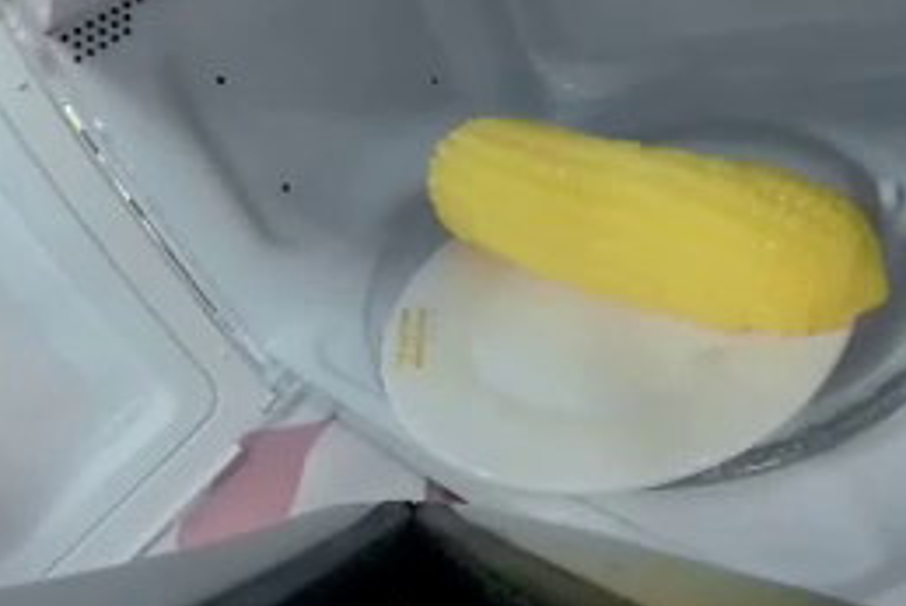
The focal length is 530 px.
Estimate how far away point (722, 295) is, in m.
0.117
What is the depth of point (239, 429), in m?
0.256
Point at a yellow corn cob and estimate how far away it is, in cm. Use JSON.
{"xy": [708, 239], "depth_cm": 11.8}
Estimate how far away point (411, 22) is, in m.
0.302
